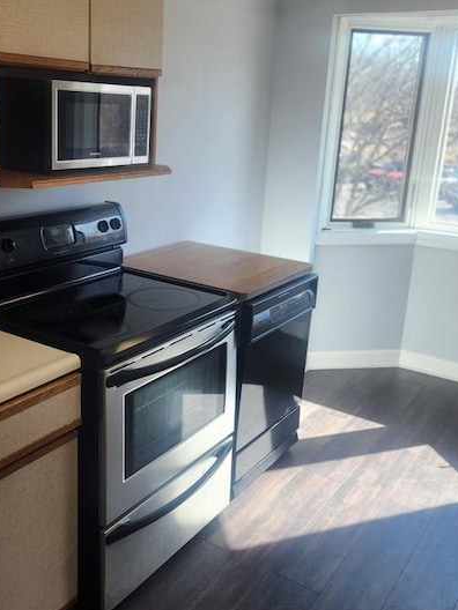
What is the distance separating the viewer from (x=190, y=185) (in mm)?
3151

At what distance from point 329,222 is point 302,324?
46.7 inches

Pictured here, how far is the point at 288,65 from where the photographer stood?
3593 mm

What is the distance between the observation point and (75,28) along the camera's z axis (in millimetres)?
1905

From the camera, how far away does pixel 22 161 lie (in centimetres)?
197

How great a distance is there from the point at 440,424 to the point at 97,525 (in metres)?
2.14

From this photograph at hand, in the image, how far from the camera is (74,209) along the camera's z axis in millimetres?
2370

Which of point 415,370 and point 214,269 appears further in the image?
point 415,370

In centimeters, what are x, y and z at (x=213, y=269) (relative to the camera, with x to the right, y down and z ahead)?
(-7, -15, 273)

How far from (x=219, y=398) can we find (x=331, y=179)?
190cm

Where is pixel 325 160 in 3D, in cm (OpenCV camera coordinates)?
(56, -85, 373)

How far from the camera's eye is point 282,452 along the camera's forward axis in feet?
9.91

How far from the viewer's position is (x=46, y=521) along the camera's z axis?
182 centimetres

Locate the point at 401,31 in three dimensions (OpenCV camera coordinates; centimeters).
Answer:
(99, -157, 365)

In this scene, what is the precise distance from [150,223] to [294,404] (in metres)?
1.07

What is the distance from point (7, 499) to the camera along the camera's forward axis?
1672 mm

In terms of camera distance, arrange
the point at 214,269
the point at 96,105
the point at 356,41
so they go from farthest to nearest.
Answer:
the point at 356,41 → the point at 214,269 → the point at 96,105

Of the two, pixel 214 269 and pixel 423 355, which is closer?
pixel 214 269

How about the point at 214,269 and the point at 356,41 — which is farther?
the point at 356,41

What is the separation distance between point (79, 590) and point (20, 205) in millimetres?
1304

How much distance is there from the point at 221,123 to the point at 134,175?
1.20 metres

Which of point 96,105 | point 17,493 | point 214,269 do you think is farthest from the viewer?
point 214,269

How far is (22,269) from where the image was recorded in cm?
217
